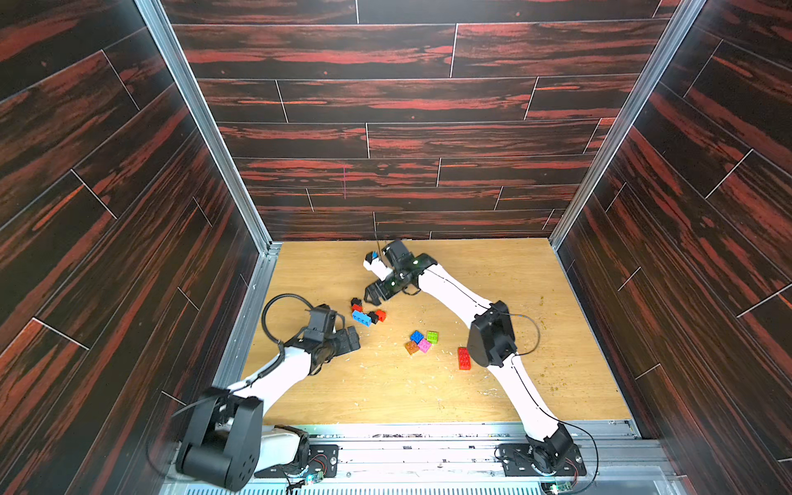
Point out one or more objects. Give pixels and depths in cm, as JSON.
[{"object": "aluminium front rail frame", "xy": [463, 459], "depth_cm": 76.4}]
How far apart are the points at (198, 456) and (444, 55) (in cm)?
93.4
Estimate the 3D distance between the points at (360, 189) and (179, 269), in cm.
58.3
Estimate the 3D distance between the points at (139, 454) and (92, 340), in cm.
29.1
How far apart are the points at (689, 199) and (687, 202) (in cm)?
0.8
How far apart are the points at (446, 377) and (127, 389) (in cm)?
75.8
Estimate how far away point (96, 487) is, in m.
0.570
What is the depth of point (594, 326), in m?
1.024
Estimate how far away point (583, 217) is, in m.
1.060
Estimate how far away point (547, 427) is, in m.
0.659
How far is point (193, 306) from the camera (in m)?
0.832
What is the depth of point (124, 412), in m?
0.621
